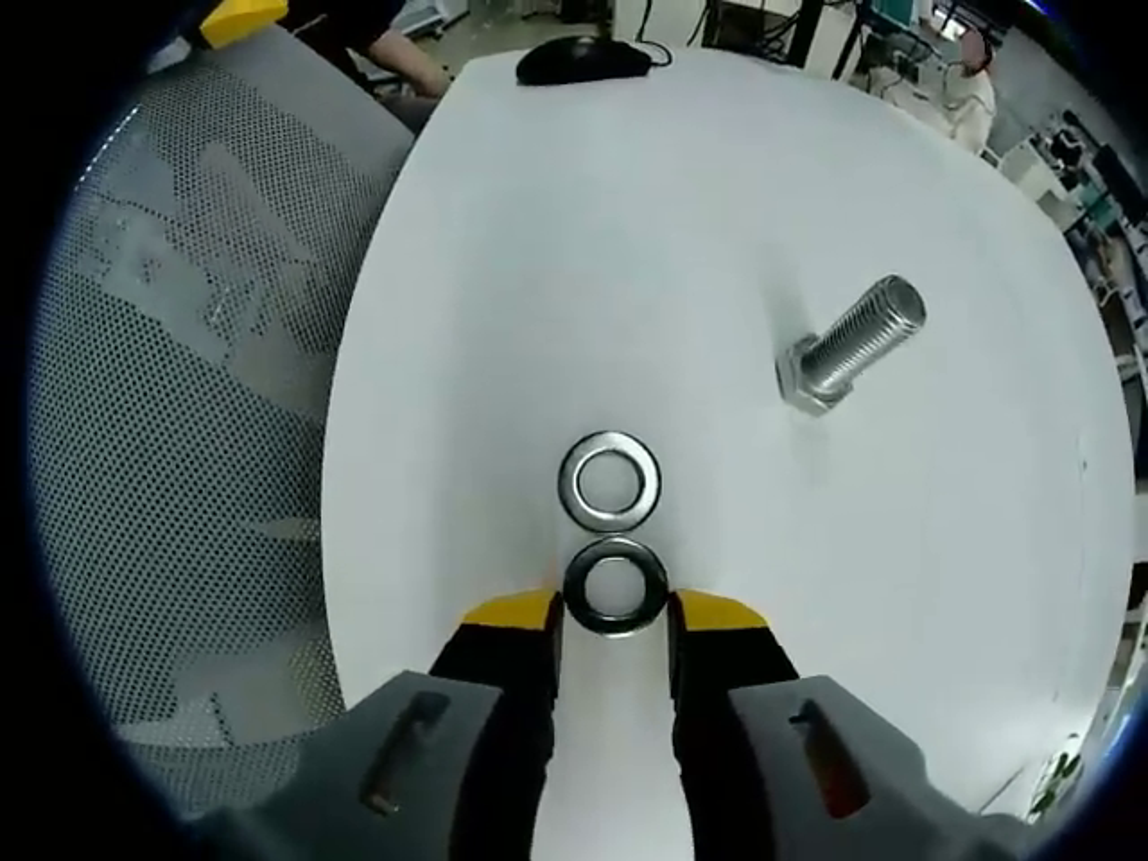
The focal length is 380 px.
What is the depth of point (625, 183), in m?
0.174
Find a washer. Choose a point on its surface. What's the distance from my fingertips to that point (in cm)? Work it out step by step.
Where the fingertips would meet: at (630, 582), depth ≈ 12.8 cm
Washer: at (619, 443), depth ≈ 13.7 cm
Ahead = object depth - fingertip depth = 13.7 - 12.8 = 0.9 cm
Right of the fingertips ≈ -0.4 cm
Down from the fingertips ≈ -4.9 cm
Distance = √(ahead² + right² + down²) = √(0.9² + (-0.4)² + (-4.9)²) = 5.0 cm
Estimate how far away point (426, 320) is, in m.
0.155
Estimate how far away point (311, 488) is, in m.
0.159
